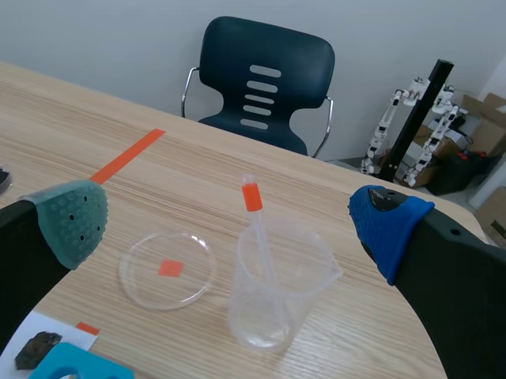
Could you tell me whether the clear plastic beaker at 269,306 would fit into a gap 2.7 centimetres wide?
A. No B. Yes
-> A. No
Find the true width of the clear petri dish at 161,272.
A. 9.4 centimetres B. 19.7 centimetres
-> A. 9.4 centimetres
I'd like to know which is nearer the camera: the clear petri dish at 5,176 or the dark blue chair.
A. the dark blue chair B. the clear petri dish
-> B. the clear petri dish
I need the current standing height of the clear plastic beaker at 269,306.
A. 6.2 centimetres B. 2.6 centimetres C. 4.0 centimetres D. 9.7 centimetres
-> D. 9.7 centimetres
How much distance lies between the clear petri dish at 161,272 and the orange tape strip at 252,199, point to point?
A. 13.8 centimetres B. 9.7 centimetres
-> A. 13.8 centimetres
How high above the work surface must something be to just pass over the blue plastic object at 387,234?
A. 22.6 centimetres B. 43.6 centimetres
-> A. 22.6 centimetres
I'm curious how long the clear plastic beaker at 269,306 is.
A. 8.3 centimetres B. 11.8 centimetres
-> B. 11.8 centimetres
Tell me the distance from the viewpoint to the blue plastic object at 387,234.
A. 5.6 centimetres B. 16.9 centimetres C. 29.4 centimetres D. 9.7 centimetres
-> D. 9.7 centimetres
